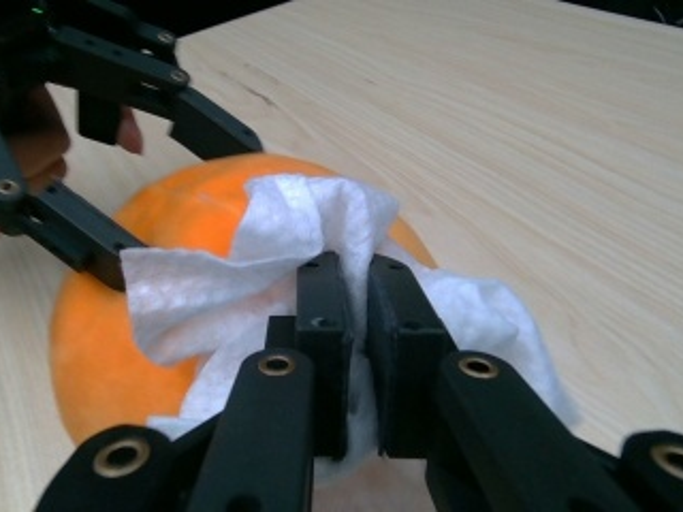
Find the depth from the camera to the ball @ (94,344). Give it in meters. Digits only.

0.111

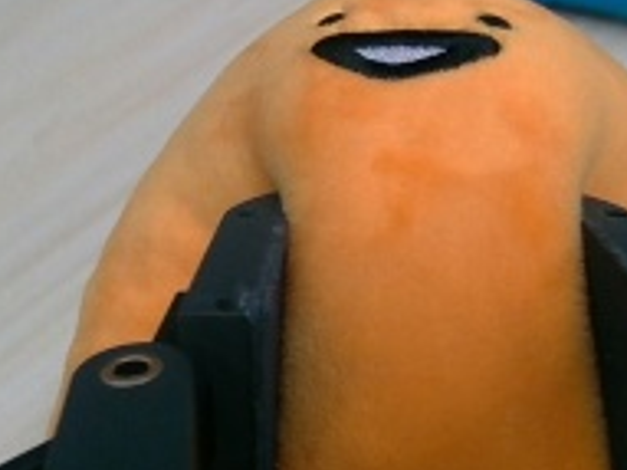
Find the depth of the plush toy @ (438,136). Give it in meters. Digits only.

0.089

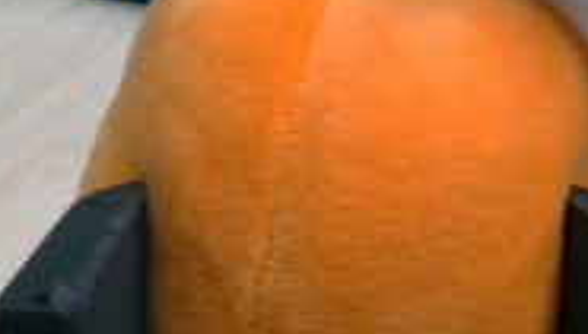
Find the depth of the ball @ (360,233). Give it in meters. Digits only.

0.080

